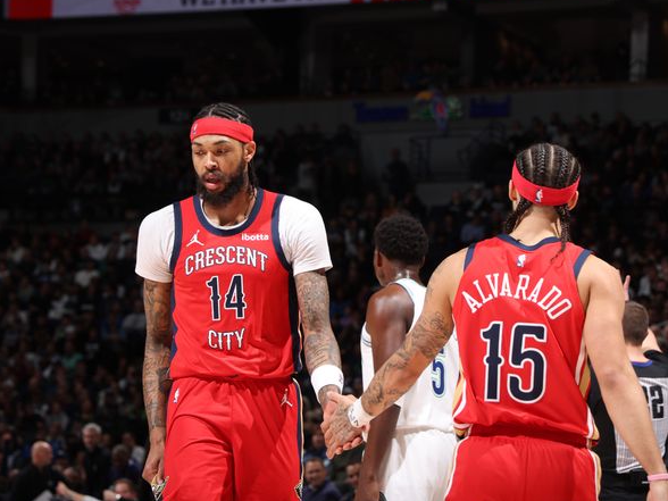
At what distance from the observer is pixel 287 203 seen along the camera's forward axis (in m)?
5.32

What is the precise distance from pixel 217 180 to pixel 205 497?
4.37 feet

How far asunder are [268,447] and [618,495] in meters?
2.11

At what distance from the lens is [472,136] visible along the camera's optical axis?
83.5ft

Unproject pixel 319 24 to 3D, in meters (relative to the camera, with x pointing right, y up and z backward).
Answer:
(-0.33, 5.30, -28.60)

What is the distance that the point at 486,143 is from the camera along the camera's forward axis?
24.2 meters

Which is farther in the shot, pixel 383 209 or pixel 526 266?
pixel 383 209

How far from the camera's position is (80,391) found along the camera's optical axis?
17.6 metres

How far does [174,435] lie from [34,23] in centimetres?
2742

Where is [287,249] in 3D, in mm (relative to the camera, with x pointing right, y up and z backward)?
(-196, 5, -5217)

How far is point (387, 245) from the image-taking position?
5859 millimetres

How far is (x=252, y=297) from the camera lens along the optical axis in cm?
513

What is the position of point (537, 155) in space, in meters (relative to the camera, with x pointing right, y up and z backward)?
(0.71, 0.33, -4.25)

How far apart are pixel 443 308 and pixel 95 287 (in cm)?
1761

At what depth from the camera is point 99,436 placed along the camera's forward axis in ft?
47.0

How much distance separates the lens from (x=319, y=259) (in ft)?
17.2

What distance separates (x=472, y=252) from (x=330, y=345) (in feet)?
3.82

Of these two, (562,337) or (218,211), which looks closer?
(562,337)

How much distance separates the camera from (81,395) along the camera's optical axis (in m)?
17.5

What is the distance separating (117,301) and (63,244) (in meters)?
3.56

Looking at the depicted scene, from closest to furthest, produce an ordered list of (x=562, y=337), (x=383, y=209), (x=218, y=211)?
(x=562, y=337) → (x=218, y=211) → (x=383, y=209)

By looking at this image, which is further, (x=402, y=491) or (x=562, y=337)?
(x=402, y=491)

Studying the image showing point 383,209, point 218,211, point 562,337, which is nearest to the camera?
point 562,337
